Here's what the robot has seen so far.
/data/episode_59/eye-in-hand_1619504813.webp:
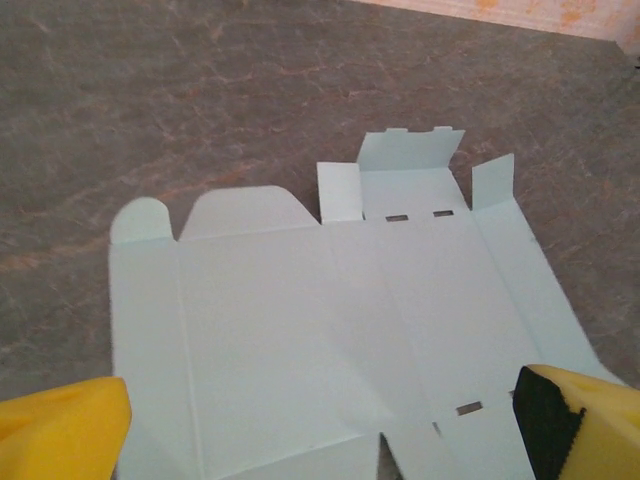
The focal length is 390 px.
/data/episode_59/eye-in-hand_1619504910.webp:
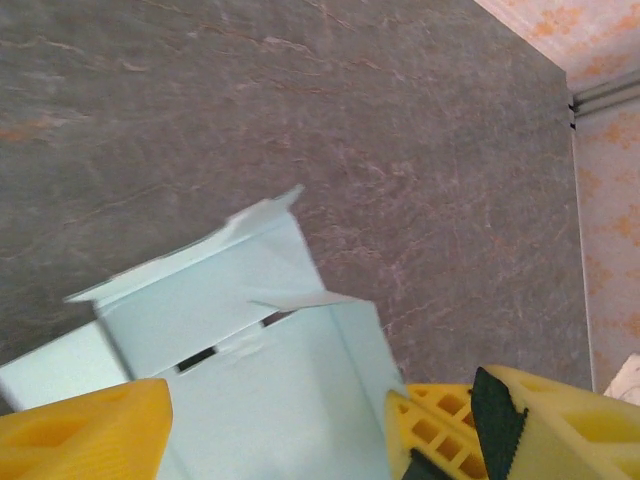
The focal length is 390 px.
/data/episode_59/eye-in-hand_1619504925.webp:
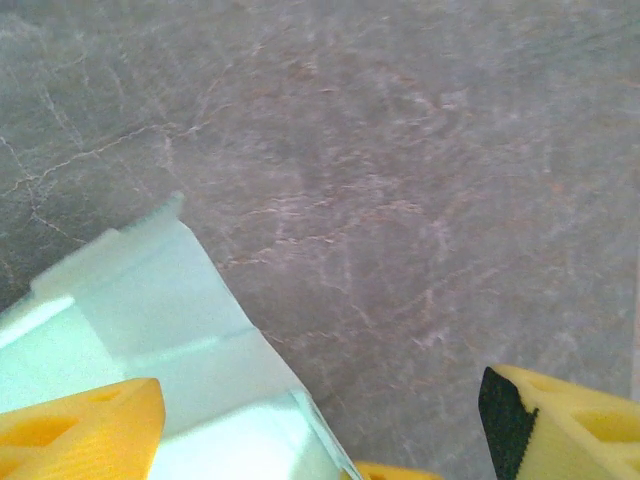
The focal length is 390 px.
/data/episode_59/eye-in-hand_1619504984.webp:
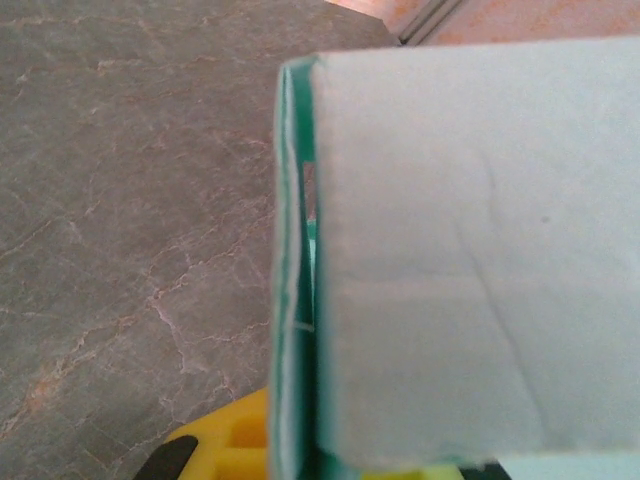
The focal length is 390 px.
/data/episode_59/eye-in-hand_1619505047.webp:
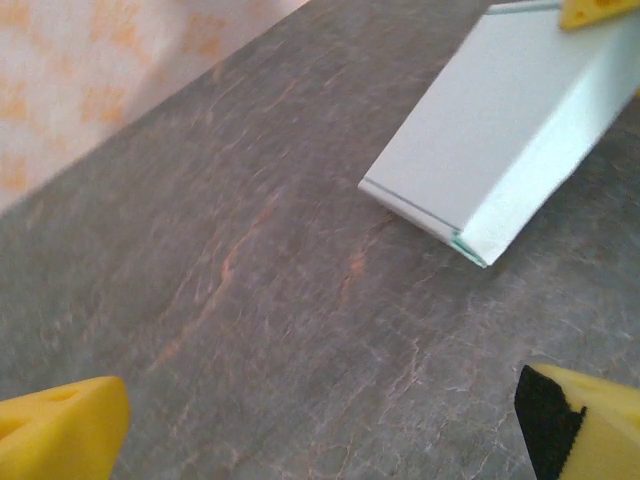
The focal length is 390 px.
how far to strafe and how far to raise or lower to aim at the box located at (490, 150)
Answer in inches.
right by 3.7 inches, then up by 0.9 inches

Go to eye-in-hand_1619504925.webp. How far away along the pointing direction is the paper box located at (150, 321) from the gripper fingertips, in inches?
1.6 inches

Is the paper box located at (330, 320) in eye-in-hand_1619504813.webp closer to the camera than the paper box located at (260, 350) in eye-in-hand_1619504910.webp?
no

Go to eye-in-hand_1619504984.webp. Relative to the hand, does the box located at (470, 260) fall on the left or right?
right

